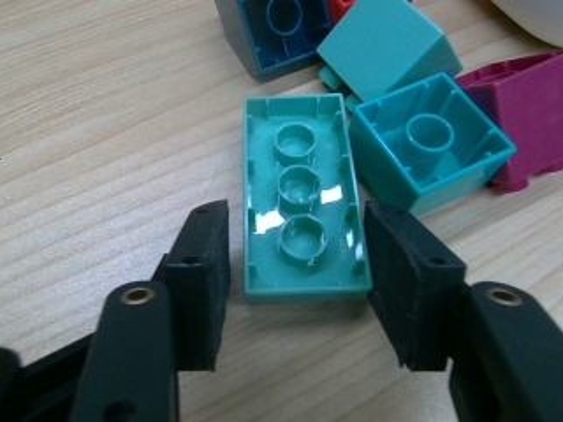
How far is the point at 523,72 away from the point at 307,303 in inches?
3.33

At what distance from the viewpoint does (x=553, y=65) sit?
10.7 centimetres

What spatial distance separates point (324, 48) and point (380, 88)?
2.6 centimetres

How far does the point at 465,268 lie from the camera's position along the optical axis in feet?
0.227

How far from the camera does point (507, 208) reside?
122mm

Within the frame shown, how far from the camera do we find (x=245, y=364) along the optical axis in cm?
10.0

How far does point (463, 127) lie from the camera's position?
0.369 feet

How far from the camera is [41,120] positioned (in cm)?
13.4

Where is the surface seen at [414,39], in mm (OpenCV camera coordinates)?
(39, -51, 115)

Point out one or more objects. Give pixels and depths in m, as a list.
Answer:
- teal plate (303, 199): 0.098 m

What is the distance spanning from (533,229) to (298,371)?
83mm

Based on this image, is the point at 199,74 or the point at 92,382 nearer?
the point at 92,382

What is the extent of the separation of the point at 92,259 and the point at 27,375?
0.191 ft

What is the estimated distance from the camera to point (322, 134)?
0.347 feet

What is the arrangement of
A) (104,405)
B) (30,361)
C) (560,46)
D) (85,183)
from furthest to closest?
(560,46) > (85,183) > (30,361) > (104,405)

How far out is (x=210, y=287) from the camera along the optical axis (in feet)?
0.233

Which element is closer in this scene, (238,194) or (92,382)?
(92,382)

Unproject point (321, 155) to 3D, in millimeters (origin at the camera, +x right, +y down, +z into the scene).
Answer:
(10, -15, 102)
